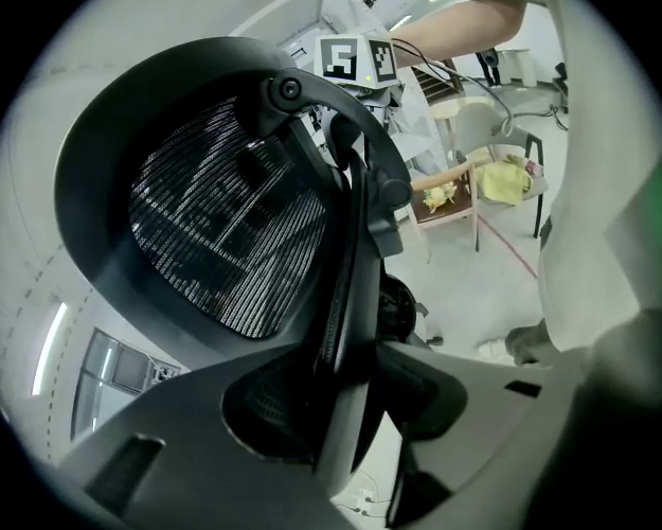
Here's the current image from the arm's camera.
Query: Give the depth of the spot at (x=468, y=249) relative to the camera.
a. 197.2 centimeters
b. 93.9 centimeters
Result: b
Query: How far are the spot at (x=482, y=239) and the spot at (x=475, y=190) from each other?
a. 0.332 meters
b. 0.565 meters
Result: b
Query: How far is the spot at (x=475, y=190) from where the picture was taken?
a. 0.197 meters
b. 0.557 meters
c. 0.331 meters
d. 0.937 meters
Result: b
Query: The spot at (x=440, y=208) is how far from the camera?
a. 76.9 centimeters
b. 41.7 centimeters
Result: a
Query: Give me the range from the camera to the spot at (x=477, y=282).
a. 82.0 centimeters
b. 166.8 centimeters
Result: a
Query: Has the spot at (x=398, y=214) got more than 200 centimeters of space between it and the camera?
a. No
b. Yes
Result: a
